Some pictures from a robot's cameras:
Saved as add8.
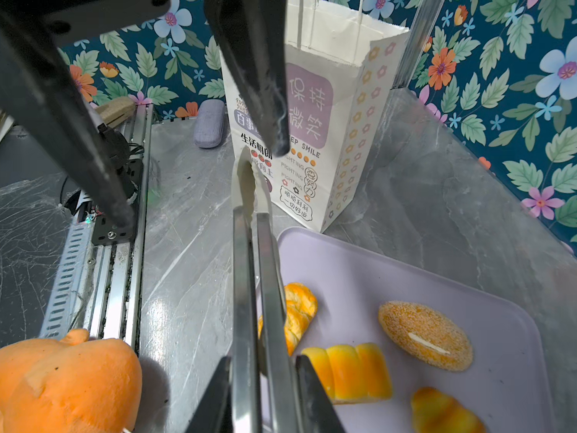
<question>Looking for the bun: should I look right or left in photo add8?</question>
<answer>right</answer>
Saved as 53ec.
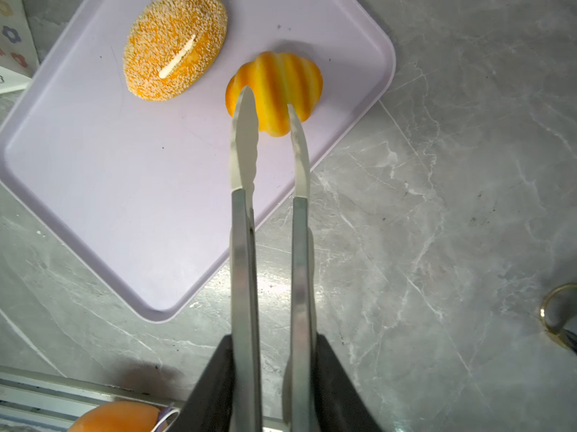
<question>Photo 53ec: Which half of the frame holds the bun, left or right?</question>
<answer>left</answer>
